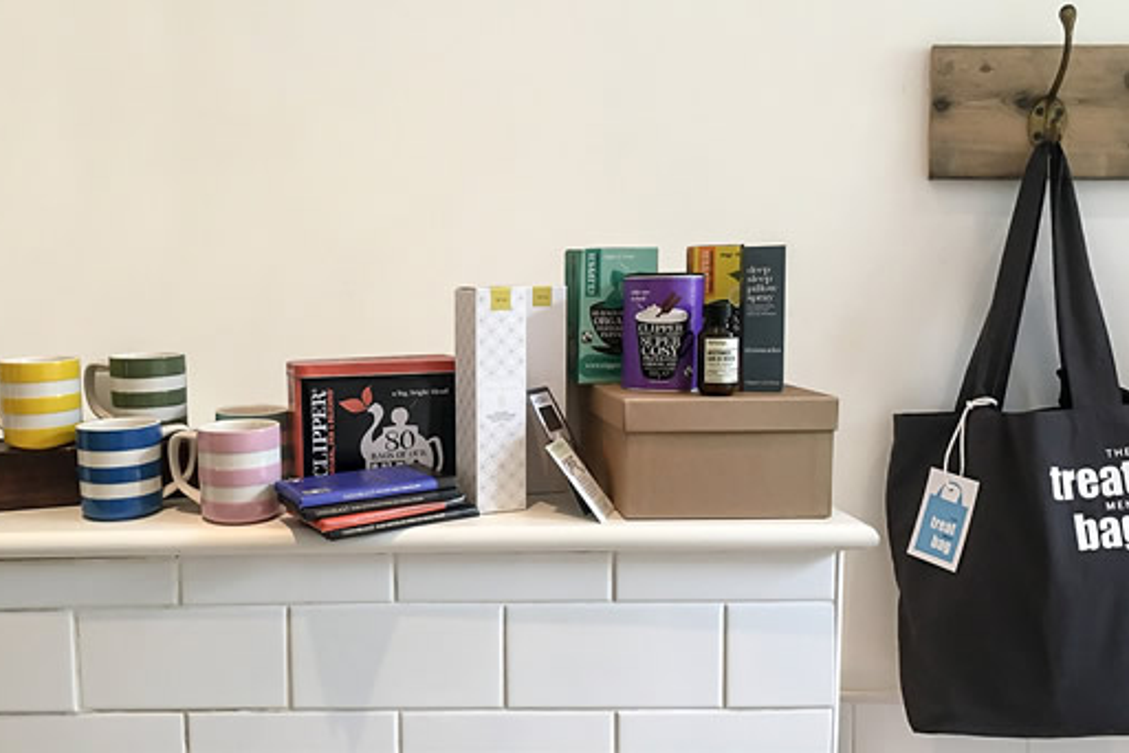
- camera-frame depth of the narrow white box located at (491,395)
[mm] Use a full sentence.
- The depth of the narrow white box located at (491,395) is 1264 millimetres.
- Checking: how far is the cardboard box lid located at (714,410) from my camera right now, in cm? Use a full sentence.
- In this image, the depth of the cardboard box lid located at (714,410) is roughly 123.4 centimetres.
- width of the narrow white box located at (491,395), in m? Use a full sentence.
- The narrow white box located at (491,395) is roughly 0.065 metres across.
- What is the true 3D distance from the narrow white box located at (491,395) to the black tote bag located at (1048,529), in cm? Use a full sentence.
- The black tote bag located at (1048,529) lies at a distance from the narrow white box located at (491,395) of about 72.2 centimetres.
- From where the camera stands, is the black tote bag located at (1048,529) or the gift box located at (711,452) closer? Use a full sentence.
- When the black tote bag located at (1048,529) and the gift box located at (711,452) are compared by distance to the camera, the closer is the gift box.
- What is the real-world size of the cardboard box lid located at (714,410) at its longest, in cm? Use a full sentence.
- The longest measurement of the cardboard box lid located at (714,410) is around 23.6 centimetres.
